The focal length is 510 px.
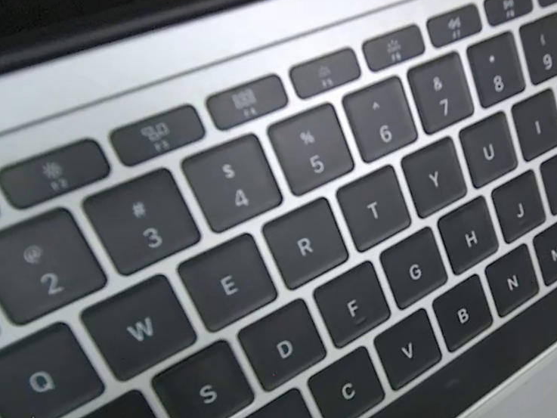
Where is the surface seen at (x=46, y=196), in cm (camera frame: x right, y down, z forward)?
(-4.0, -0.2, 11.3)

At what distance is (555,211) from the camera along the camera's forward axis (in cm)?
13.8

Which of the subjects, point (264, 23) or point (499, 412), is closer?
point (264, 23)

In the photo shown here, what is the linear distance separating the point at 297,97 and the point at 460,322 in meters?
0.071

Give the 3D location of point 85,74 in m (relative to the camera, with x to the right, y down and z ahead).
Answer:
(-0.033, -0.023, 0.112)

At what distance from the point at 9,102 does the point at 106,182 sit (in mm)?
19

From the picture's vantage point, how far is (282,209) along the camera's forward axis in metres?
0.122

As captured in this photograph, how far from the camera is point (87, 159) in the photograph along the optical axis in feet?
0.372

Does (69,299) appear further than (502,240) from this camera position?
No

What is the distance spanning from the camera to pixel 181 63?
0.378 ft

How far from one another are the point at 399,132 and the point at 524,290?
2.34 inches

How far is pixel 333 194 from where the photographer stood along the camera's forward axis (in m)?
0.124

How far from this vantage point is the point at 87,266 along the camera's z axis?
0.377 ft

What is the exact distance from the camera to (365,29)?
0.122 meters

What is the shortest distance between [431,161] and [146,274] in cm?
7.0

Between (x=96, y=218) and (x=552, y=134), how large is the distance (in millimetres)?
117

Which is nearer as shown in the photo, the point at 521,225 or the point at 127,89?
the point at 127,89

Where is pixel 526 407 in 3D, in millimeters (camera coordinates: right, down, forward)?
(76, 58, 141)

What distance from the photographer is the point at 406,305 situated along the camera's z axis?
13.0 cm

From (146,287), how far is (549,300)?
11.0 cm

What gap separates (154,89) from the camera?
115 mm
